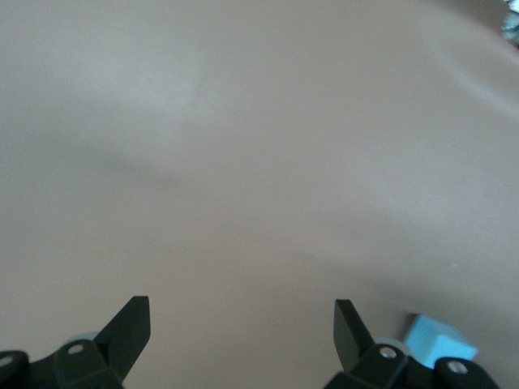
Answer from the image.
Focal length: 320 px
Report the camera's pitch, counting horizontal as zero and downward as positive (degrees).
83°
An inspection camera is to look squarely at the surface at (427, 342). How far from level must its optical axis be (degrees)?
7°
